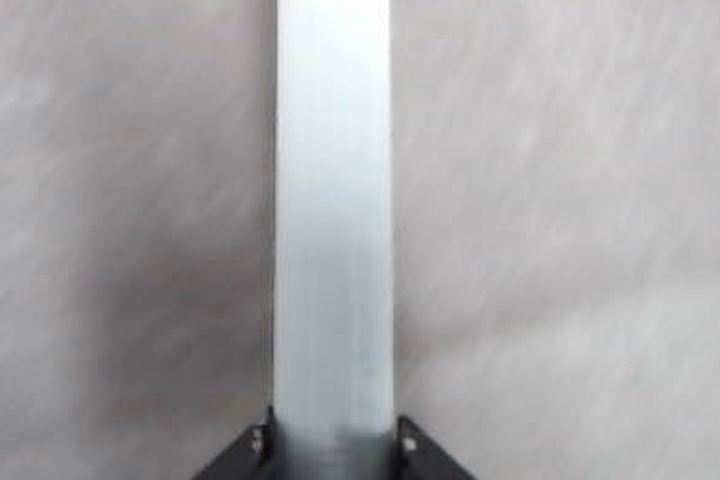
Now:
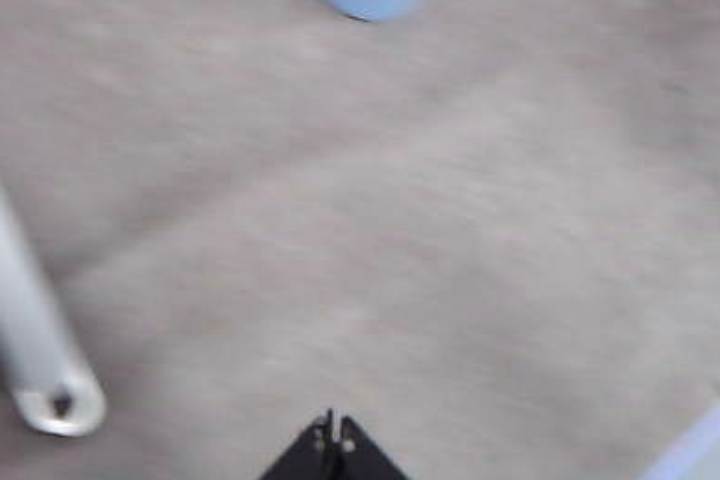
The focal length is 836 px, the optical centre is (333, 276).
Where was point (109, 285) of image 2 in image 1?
[481, 377]
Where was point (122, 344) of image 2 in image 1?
[481, 450]
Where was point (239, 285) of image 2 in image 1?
[627, 415]
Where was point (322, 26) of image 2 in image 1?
out of view
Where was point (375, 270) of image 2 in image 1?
out of view
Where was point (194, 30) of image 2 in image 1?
[635, 102]
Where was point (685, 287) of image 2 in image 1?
out of view
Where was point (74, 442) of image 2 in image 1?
out of view
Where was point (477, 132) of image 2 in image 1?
out of view
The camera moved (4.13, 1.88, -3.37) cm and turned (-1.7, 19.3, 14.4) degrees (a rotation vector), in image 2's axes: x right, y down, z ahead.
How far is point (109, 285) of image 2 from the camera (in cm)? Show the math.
In image 1: (481, 377)
Lens distortion: small
With the camera's turn undone = (481, 377) rotated by (1.7, -19.3, -14.4) degrees = (217, 347)
Shift in x = 217 - 109 = 108 px
Pixels from centre = 217 - 333 = -116 px
Depth = (focal length × move right - pixels from centre × move ahead) / shift = (836 × 4.13 - (-116) × (-3.37)) / 108 = (3452.68 - 390.92) / 108 = 3061.76 / 108 = 28.3 cm
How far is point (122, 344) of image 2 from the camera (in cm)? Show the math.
In image 1: (481, 450)
Lens distortion: small
With the camera's turn undone = (481, 450) rotated by (1.7, -19.3, -14.4) degrees = (235, 416)
Shift in x = 235 - 122 = 113 px
Pixels from centre = 235 - 333 = -98 px
Depth = (focal length × move right - pixels from centre × move ahead) / shift = (836 × 4.13 - (-98) × (-3.37)) / 113 = (3452.68 - 330.26) / 113 = 3122.42 / 113 = 27.6 cm
